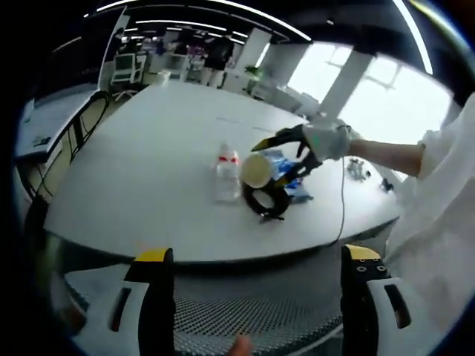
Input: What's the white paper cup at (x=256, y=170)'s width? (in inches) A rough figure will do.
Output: 3
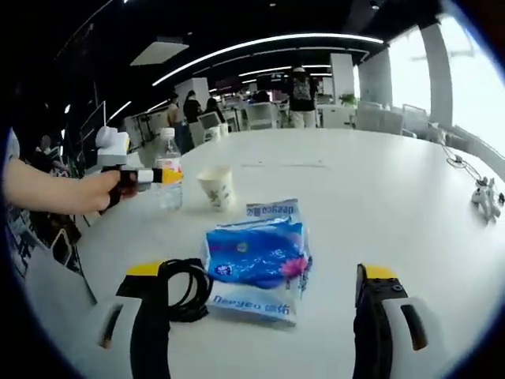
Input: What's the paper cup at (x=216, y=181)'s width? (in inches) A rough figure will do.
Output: 2
